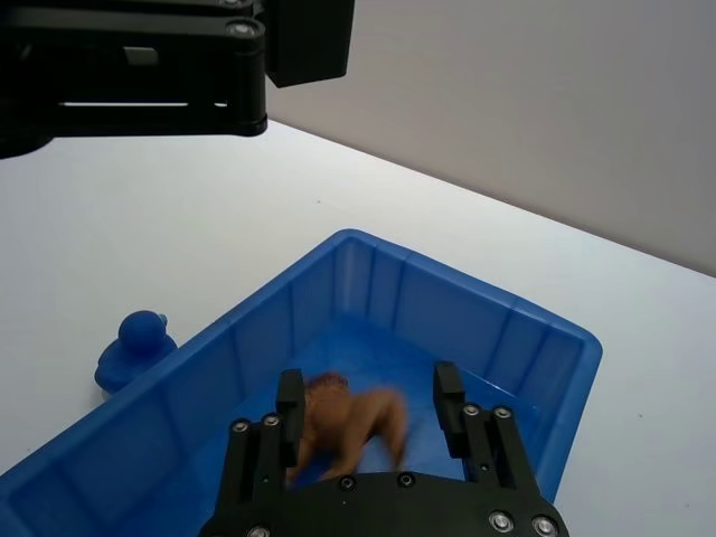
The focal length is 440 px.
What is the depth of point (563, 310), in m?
0.38
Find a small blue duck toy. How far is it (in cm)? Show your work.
Position in the image: (134, 347)
Opposite edges: (95, 374), (167, 320)
Apparent size = √((167 − 95)² + (374 − 320)²) = 90 px
Real size ≈ 5.3 cm
Distance from the camera = focal length × real size ÷ apparent size = 440 × 5.3 ÷ 90 = 25.9 cm
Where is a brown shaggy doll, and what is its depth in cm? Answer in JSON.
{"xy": [349, 423], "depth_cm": 23.8}
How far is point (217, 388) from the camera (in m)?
0.24
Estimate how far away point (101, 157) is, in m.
0.51
